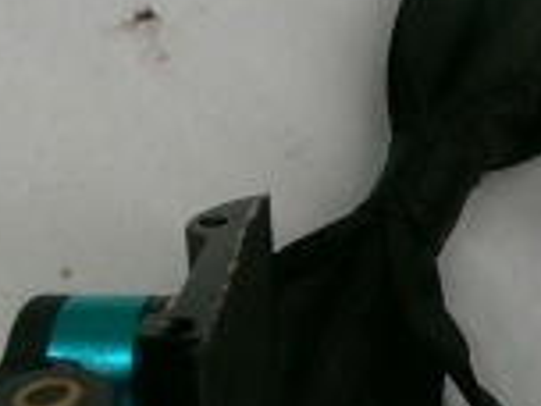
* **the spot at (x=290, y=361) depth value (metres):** 0.121
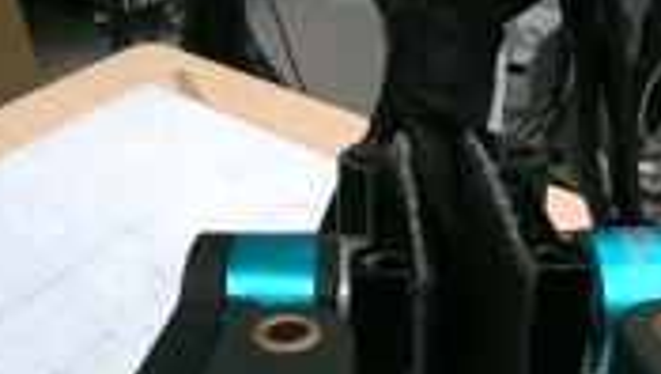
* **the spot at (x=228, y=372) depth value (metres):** 0.066
